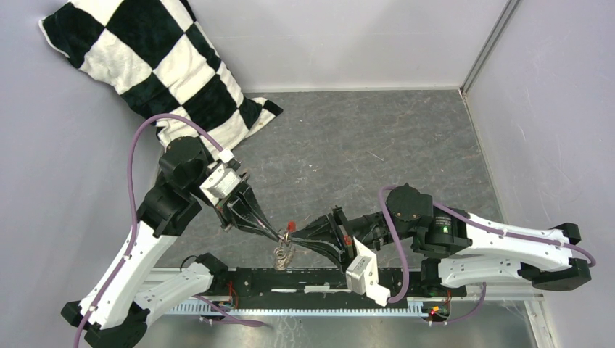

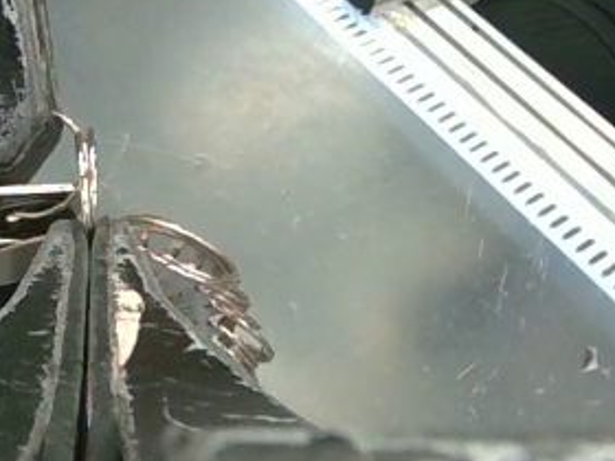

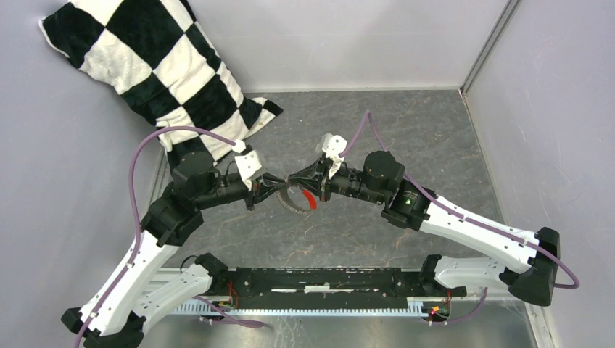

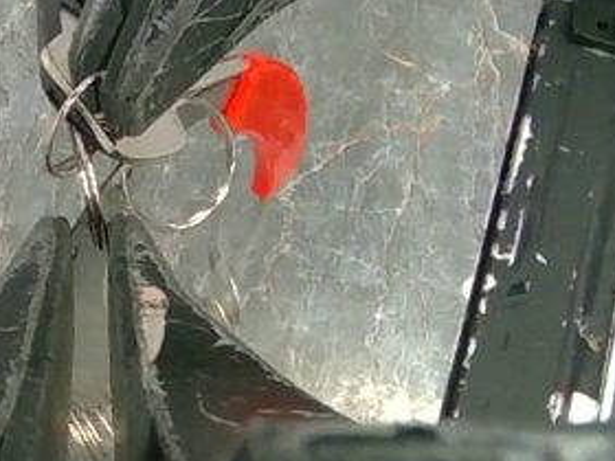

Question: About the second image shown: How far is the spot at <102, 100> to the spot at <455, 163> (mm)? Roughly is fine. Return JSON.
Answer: {"value_mm": 257}

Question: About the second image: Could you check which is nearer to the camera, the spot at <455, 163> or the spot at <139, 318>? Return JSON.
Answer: {"value": "spot at <139, 318>"}

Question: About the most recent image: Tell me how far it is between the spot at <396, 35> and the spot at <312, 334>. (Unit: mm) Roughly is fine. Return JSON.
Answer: {"value_mm": 173}

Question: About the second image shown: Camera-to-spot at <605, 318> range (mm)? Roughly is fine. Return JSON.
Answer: {"value_mm": 666}

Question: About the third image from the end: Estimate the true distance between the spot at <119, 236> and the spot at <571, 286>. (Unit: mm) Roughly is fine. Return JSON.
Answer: {"value_mm": 580}

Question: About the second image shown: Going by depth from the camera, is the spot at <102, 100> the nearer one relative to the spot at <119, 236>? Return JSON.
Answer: {"value": false}

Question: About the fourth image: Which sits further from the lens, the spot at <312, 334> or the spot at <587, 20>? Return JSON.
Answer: {"value": "spot at <587, 20>"}

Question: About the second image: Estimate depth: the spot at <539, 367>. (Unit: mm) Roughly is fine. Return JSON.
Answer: {"value_mm": 633}

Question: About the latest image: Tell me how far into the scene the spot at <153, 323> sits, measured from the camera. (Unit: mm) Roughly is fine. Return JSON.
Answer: {"value_mm": 99}

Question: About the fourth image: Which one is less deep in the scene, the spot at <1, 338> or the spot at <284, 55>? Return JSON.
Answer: {"value": "spot at <1, 338>"}

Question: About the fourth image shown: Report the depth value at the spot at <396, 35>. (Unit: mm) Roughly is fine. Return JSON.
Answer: {"value_mm": 529}

